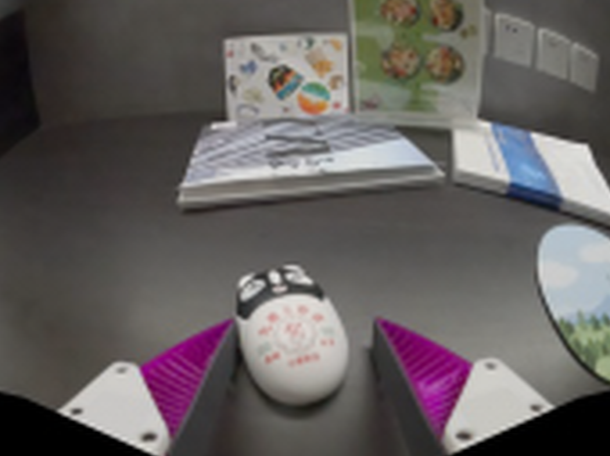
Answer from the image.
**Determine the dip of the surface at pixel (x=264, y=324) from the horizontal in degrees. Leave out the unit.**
34

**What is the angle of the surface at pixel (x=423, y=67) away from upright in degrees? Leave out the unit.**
0

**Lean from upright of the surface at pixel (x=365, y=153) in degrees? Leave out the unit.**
89

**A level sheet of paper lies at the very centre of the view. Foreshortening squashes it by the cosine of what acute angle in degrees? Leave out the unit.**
52

